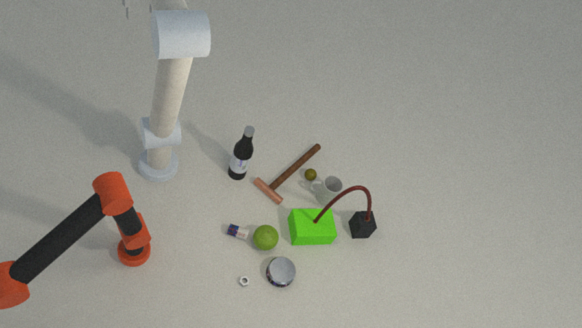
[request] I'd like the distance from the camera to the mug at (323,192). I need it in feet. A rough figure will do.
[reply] 5
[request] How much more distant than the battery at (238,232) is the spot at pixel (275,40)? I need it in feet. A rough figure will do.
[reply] 2
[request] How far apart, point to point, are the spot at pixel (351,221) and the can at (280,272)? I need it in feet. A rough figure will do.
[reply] 1
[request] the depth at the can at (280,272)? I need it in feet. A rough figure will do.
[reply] 4
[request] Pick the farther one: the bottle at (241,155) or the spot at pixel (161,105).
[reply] bottle at (241,155)
